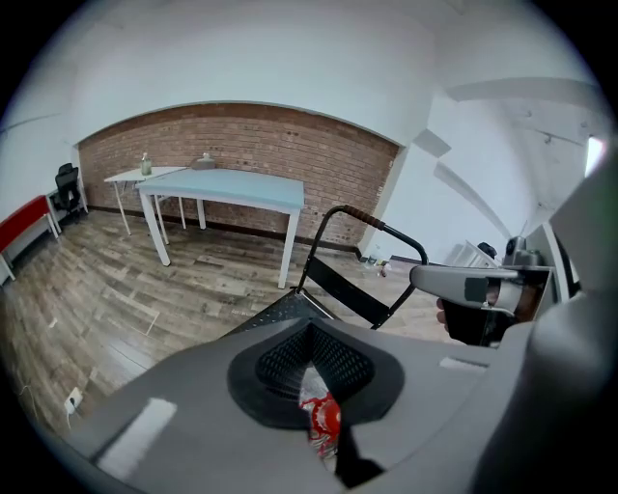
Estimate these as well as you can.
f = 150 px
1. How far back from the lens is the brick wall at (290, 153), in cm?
approx. 126 cm
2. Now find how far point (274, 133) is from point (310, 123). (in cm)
approx. 35 cm
